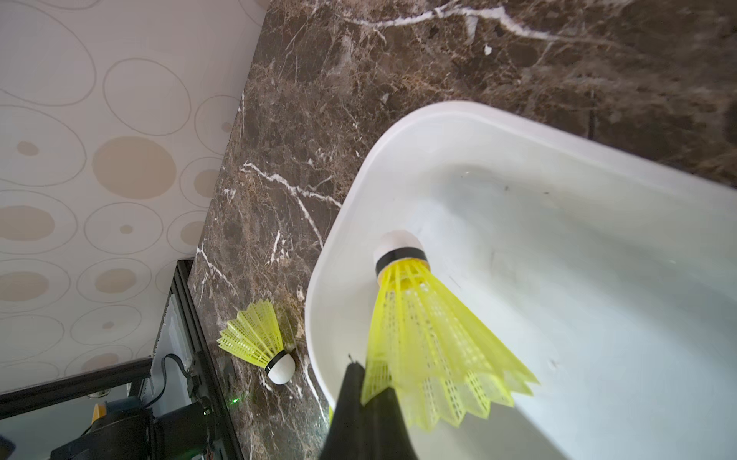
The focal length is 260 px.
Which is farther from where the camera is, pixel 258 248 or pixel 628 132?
pixel 258 248

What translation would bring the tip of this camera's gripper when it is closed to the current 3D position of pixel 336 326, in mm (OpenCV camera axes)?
(-22, 11, 80)

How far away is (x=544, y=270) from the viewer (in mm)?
140

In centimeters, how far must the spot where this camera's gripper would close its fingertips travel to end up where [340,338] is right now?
8.3

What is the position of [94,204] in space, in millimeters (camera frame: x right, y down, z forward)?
(-447, -37, 422)

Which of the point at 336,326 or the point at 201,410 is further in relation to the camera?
the point at 201,410

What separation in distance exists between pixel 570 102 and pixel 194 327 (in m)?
0.588

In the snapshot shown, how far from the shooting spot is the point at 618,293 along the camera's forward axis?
0.121 metres

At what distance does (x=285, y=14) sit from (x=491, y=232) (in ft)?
1.226

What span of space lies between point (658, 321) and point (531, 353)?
5.4 centimetres

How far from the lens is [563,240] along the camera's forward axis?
0.444 ft

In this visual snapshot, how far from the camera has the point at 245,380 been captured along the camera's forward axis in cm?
34.4

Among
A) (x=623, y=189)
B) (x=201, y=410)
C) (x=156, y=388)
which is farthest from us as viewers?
(x=156, y=388)

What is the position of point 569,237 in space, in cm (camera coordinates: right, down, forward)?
(10.5, 0.4, 13.4)

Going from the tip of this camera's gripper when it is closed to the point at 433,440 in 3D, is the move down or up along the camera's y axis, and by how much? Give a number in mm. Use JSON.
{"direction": "down", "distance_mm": 65}

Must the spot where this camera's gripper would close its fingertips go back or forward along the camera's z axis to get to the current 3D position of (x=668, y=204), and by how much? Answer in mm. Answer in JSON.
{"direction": "back", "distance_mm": 21}

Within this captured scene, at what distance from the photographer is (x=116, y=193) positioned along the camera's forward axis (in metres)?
0.431

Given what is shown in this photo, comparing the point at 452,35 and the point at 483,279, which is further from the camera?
the point at 452,35

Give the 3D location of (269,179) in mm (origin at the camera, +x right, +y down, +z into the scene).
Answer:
(-127, -59, 336)

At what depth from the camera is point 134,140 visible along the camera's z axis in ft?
1.352

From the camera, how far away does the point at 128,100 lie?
385 mm

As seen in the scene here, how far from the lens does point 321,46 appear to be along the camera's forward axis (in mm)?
285

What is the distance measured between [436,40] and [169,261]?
2.037 feet

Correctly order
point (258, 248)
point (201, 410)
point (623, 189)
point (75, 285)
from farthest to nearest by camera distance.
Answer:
point (75, 285)
point (201, 410)
point (258, 248)
point (623, 189)

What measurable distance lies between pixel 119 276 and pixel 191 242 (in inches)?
5.16

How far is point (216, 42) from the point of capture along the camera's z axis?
414 millimetres

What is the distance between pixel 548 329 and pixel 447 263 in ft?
0.207
